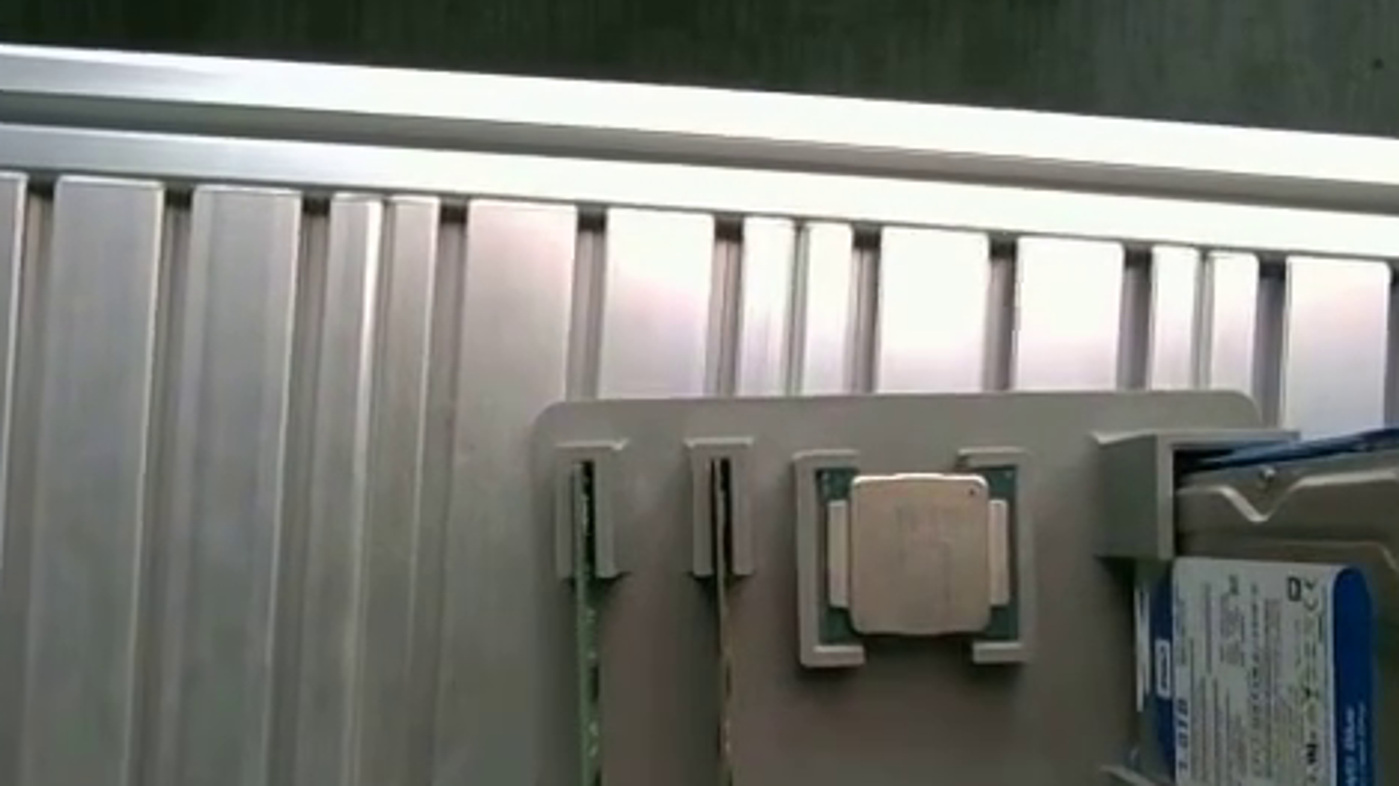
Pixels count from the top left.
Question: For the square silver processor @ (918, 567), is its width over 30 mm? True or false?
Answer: true

